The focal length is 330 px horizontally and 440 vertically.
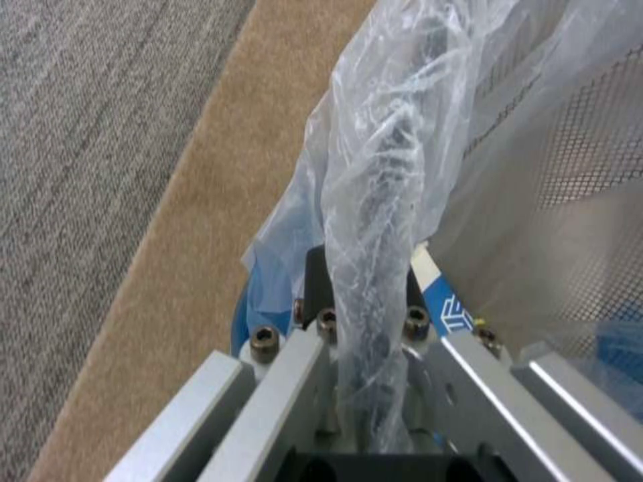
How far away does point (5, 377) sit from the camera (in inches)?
11.81

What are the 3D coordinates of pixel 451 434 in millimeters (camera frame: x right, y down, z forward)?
(35, 39, 89)

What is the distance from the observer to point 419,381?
9.9 centimetres

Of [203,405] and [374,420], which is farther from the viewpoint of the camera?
[374,420]

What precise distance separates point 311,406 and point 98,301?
0.339 m

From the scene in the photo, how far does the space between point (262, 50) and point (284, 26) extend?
0.049 metres

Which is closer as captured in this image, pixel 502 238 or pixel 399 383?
pixel 399 383

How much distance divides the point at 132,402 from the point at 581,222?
14.96 inches

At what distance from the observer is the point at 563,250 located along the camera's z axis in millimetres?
206

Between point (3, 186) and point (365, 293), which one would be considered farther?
point (3, 186)

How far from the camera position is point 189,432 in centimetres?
6.5

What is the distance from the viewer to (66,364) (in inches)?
12.34

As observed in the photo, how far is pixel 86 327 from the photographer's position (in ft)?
1.066

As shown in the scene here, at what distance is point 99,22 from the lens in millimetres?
409

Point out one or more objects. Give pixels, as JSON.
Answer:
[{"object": "bag", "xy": [374, 201]}]

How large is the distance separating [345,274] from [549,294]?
18.7 cm

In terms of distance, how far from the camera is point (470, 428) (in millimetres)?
79

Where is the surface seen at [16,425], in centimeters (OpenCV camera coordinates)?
(-27.9, 12.4, 29.3)
